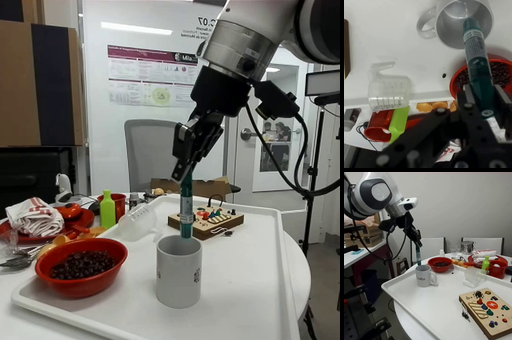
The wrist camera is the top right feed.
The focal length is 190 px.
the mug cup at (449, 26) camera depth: 31.6 centimetres
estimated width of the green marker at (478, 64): 2.0 centimetres
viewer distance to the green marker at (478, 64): 17.0 centimetres
